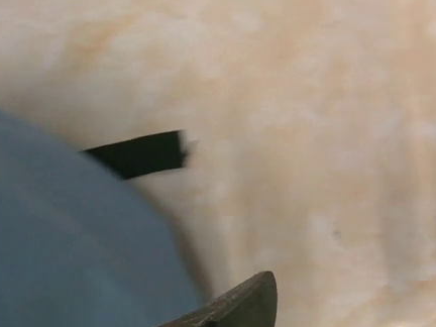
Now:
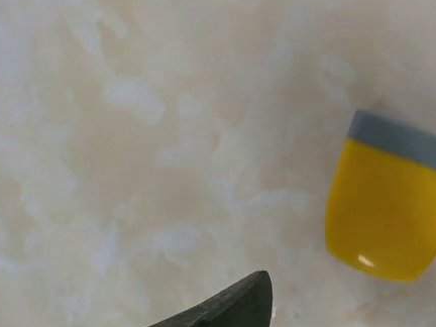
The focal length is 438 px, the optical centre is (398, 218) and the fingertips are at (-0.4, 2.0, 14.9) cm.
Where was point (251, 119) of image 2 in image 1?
out of view
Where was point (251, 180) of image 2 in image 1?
out of view
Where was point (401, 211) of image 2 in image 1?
out of view
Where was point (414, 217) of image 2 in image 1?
out of view
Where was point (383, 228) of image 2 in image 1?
out of view
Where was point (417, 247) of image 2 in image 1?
out of view
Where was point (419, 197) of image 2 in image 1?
out of view
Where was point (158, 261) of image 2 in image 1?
[422, 143]
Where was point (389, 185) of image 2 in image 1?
out of view
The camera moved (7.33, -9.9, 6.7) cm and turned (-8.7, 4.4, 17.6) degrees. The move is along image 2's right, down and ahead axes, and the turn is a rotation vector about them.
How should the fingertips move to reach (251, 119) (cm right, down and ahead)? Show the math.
Match in image 1: out of view, so can't triangulate
Estimated depth ≈ 16.6 cm
Right of the camera = (x - centre x) × depth / focal length = (251 - 398) × 16.6 / 438 = -5.6 cm
Down from the camera = (y - centre y) × depth / focal length = (119 - 218) × 16.6 / 438 = -3.8 cm
Offset = (right, down, depth) - fingertips = (-5.6, -3.8, 16.6) - (-0.4, 2.0, 14.9) = (-5.2, -5.8, 1.7) cm
If I closed now, would that point be between the fingertips? no
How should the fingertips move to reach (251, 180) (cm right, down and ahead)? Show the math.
Match in image 1: out of view, so can't triangulate
Estimated depth ≈ 17.0 cm
Right of the camera = (x - centre x) × depth / focal length = (251 - 398) × 17.0 / 438 = -5.7 cm
Down from the camera = (y - centre y) × depth / focal length = (180 - 218) × 17.0 / 438 = -1.5 cm
Offset = (right, down, depth) - fingertips = (-5.7, -1.5, 17.0) - (-0.4, 2.0, 14.9) = (-5.3, -3.5, 2.1) cm
If I closed now, would that point be between the fingertips? no
